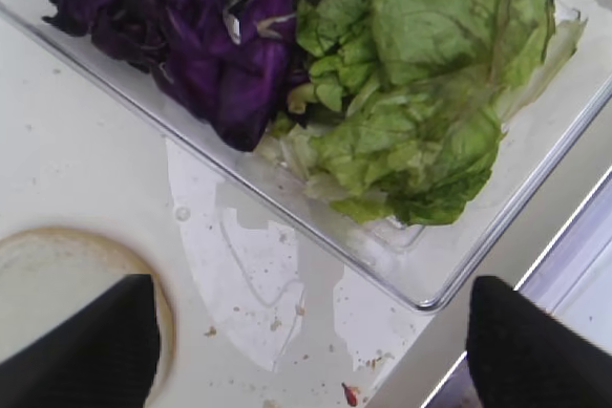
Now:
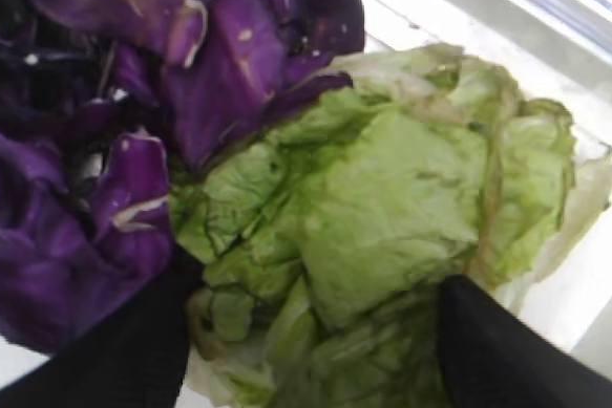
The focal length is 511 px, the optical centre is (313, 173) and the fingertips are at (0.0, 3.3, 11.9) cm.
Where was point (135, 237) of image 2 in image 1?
[266, 45]
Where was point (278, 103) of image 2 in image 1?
out of view
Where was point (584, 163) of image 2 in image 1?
[562, 22]
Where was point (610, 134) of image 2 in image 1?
[580, 7]
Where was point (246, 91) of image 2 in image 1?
out of view
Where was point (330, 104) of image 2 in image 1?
out of view
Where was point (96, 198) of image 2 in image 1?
[243, 16]
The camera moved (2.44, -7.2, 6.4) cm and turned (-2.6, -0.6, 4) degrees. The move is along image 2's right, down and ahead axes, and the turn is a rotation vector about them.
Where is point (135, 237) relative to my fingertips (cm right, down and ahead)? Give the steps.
Match in image 1: (266, 45)
Lens distortion: small
Without the rotation = (266, 45) rotated by (2.6, 0.6, -4) degrees = (261, 24)
Disparity in y = 24 − 237 = -213 px
Pixels from centre = 24 − 173 = -149 px
Depth = (focal length × move down − pixels from centre × move ahead) / disparity = (511 × (-7.2) − (-149) × 6.4) / (-213) = (-3679.2 − (-953.6)) / (-213) = -2725.6 / (-213) = 12.8 cm
Right of the camera = (x − centre x) × depth / focal length = (135 − 313) × 12.8 / 511 = -4.5 cm
Down from the camera = (y − centre y) × depth / focal length = (237 − 173) × 12.8 / 511 = 1.6 cm
Offset = (right, down, depth) − fingertips = (-4.5, 1.6, 12.8) − (0.0, 3.3, 11.9) = (-4.5, -1.7, 0.9) cm
If I closed now, would that point be between the fingertips? maybe
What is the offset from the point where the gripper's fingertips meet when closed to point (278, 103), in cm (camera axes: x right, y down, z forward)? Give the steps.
Match in image 1: out of view, so can't triangulate
Depth by eye ≈ 11.7 cm
Right of the camera = (x − centre x) × depth / focal length = (278 − 313) × 11.7 / 511 = -0.8 cm
Down from the camera = (y − centre y) × depth / focal length = (103 − 173) × 11.7 / 511 = -1.6 cm
Offset = (right, down, depth) − fingertips = (-0.8, -1.6, 11.7) − (0.0, 3.3, 11.9) = (-0.8, -4.9, -0.2) cm
If I closed now, would that point be between the fingertips? no
